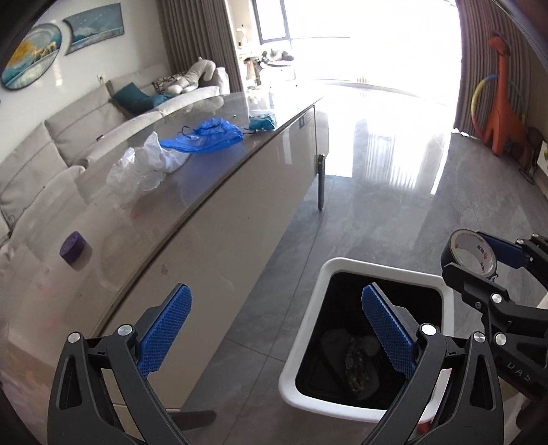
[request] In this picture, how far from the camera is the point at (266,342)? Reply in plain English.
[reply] 47.6 cm or so.
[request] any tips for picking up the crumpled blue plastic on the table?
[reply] pinch a raised fold gently
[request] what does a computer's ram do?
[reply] it temporarily holds the data and programs the computer is using right now.
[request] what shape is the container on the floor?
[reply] it's a rectangle with rounded corners.
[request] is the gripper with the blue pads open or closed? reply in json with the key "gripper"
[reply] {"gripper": "open"}
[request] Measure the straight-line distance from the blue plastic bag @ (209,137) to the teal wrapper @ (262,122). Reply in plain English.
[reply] approx 9.4 cm
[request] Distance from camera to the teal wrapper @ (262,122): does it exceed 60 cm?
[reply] no
